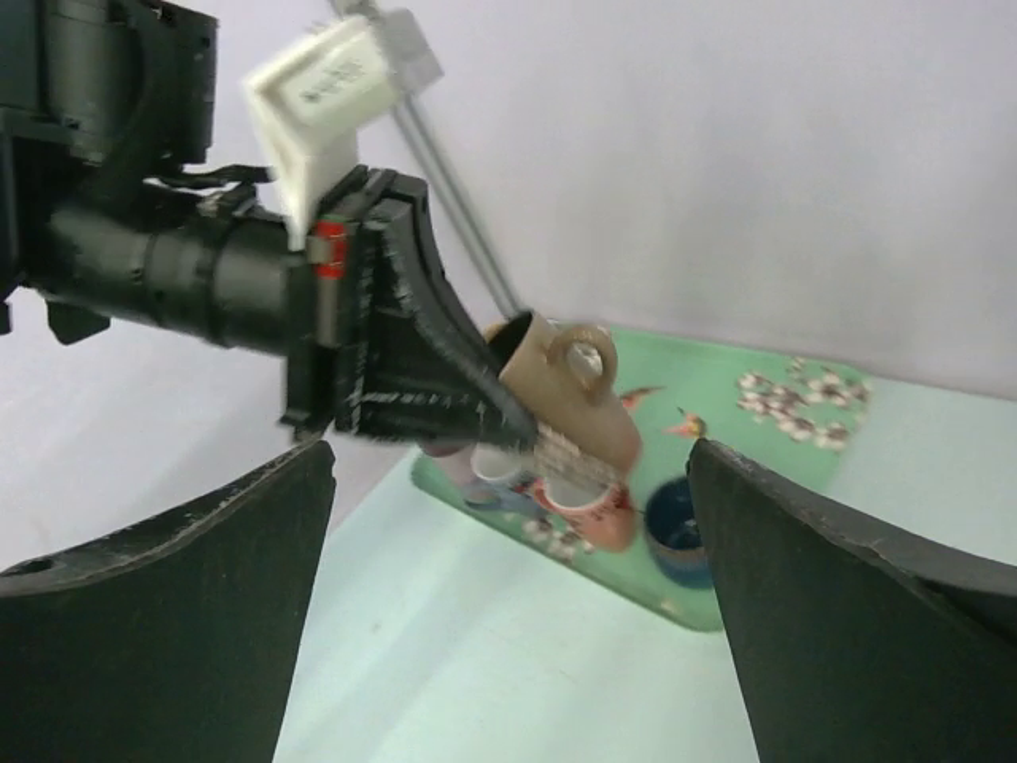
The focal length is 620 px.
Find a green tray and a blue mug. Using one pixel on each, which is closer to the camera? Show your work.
Green tray: at (788, 412), depth ~ 60.3 cm
Blue mug: at (669, 517), depth ~ 53.3 cm
Comparison: 53.3 < 60.3
Answer: blue mug
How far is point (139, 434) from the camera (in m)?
0.669
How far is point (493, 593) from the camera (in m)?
0.601
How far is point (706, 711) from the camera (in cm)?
44.5
